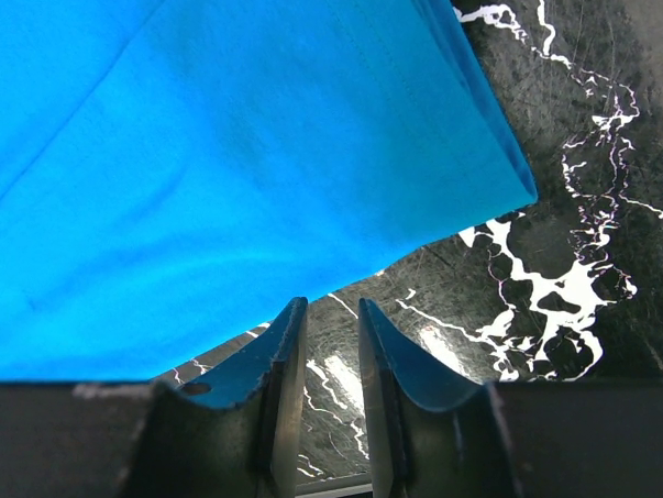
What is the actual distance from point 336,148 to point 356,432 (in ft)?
0.588

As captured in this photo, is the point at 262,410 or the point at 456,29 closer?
the point at 262,410

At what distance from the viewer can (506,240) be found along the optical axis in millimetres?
170

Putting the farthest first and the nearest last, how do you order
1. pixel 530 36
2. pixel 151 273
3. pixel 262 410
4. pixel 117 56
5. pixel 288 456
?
pixel 151 273
pixel 117 56
pixel 530 36
pixel 288 456
pixel 262 410

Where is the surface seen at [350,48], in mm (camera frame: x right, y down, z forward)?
(6, -65, 139)

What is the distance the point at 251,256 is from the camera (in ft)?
0.628

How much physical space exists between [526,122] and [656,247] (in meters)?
0.073

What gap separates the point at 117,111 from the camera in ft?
0.540

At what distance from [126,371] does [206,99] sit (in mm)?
177

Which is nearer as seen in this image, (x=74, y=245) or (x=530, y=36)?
(x=530, y=36)

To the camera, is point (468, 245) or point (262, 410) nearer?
point (262, 410)

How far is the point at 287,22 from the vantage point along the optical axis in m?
0.139

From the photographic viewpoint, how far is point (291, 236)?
182 millimetres

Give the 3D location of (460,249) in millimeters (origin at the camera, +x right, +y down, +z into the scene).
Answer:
(53, 0, 176)

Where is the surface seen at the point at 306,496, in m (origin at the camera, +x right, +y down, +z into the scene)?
(-0.018, 0.174, 0.300)

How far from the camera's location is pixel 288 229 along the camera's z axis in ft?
0.592

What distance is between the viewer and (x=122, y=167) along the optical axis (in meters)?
0.177

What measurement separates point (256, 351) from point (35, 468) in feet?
0.221

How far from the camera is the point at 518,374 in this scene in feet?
0.685

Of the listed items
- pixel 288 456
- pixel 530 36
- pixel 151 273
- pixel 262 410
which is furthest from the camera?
pixel 151 273

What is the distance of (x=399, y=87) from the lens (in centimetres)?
14.0

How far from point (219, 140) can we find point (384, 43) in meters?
0.071

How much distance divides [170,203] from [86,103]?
0.158 feet
